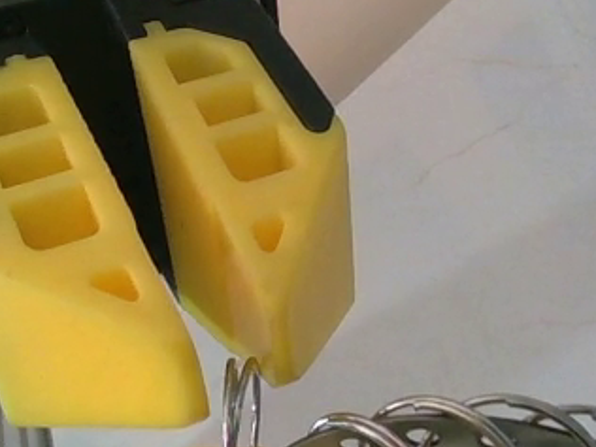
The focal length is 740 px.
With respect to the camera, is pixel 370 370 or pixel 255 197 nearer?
pixel 255 197

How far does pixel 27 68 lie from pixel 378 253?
0.489 m

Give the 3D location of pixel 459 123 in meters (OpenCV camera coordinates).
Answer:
(0.135, -0.084, 0.642)

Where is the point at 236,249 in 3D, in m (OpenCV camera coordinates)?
(-0.008, 0.004, 0.100)

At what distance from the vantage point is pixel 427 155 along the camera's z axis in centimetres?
63.9

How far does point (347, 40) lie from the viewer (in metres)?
0.823

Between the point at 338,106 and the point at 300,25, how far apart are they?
10.1 cm

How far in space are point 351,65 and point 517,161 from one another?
0.312 metres

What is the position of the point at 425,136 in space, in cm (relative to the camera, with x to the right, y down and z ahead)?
(10.9, -7.5, 65.8)

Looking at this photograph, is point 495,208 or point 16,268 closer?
point 16,268

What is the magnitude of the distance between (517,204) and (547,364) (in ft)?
0.447

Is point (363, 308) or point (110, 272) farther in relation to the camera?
point (363, 308)

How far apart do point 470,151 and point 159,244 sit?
0.483 metres

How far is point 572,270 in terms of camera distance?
19.05 inches

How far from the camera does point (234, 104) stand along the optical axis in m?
0.121

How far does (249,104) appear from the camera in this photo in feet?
0.399

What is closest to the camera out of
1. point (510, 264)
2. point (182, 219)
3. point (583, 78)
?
point (182, 219)

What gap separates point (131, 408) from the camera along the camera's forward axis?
0.095 m

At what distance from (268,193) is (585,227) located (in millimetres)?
436

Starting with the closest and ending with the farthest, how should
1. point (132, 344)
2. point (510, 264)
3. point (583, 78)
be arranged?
point (132, 344) < point (510, 264) < point (583, 78)

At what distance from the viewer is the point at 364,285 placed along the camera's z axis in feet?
1.906

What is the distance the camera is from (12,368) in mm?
99

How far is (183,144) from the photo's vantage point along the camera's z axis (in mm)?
112
